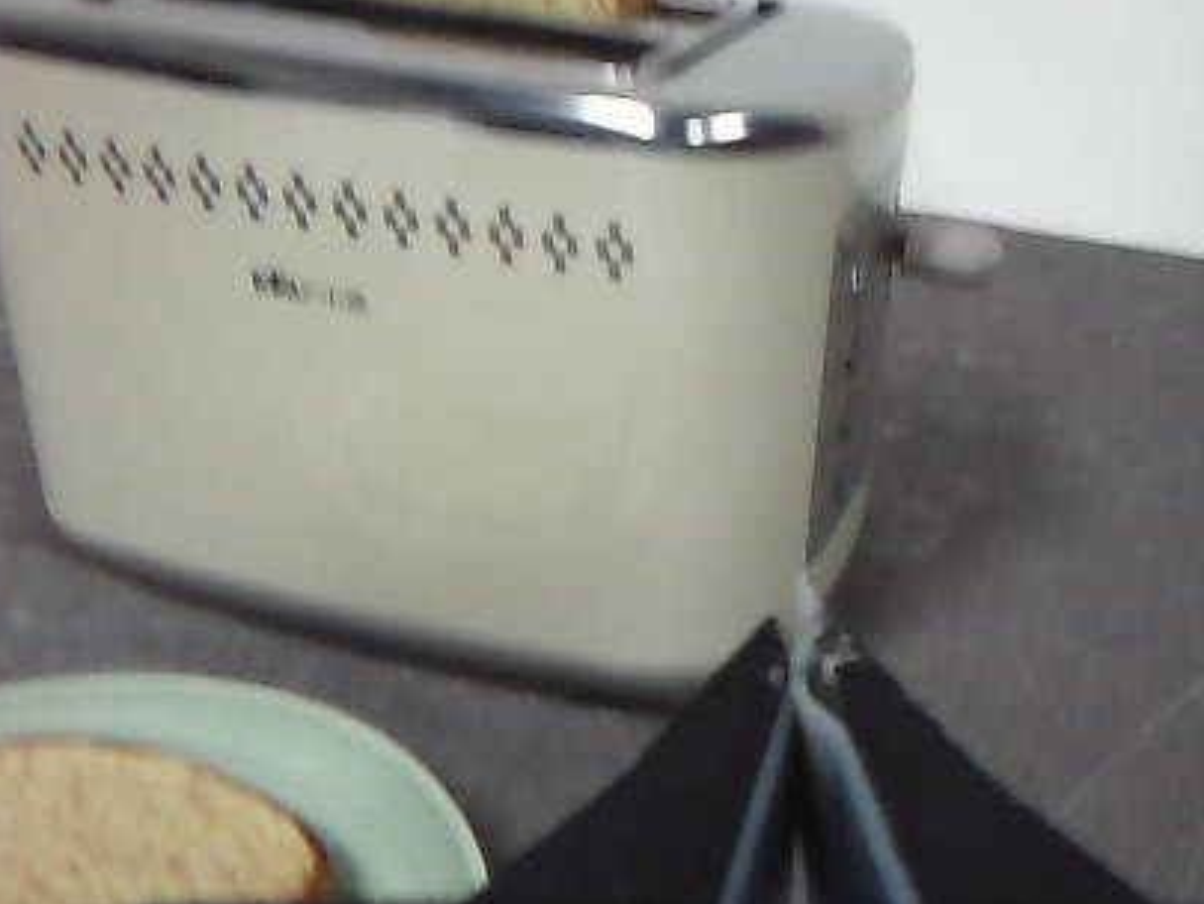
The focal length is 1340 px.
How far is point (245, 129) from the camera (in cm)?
32.1
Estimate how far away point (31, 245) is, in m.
0.359
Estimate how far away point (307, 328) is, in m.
0.342
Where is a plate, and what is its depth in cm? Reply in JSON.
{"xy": [399, 840], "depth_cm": 32.0}
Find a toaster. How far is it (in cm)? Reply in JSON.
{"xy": [444, 322], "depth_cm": 33.1}
